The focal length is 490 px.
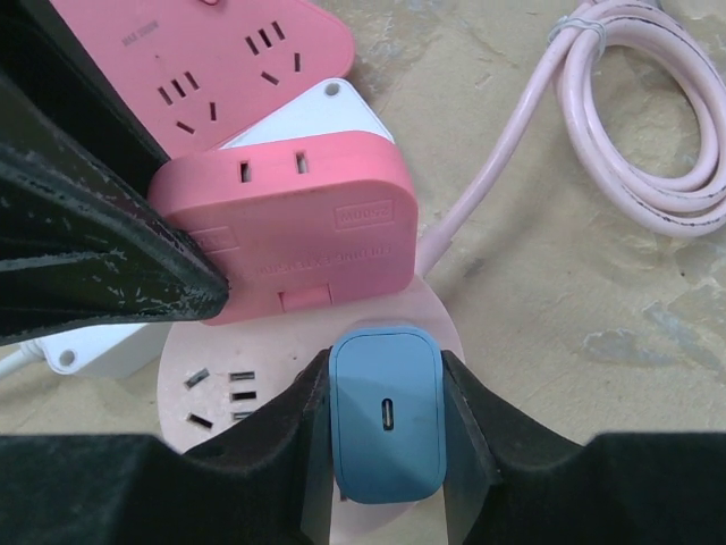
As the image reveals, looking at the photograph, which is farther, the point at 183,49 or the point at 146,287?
the point at 183,49

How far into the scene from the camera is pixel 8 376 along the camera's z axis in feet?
0.763

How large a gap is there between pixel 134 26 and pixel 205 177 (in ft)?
0.437

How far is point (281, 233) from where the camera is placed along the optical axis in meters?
0.119

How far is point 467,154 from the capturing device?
219 millimetres

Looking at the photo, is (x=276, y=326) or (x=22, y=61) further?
(x=276, y=326)

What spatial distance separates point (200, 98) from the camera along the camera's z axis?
213 mm

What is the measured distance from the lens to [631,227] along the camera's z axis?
0.637ft

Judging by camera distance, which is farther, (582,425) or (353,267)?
(582,425)

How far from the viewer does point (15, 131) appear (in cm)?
7.2

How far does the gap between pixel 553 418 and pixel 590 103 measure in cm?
11.8

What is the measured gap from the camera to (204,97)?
0.698 feet

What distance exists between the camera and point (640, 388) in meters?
0.176

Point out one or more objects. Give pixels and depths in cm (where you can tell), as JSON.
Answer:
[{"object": "round pale-pink socket", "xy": [259, 340], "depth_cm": 16.1}, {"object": "light-blue plug", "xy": [385, 413], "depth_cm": 11.9}, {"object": "pink cord", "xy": [656, 125]}]

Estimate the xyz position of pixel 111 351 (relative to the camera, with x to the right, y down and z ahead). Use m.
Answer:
(-0.096, 0.030, 0.194)

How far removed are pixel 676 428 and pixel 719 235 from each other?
7.9 centimetres

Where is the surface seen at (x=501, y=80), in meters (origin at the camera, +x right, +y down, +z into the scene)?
(0.065, -0.090, 0.227)

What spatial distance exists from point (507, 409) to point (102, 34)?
0.686 ft
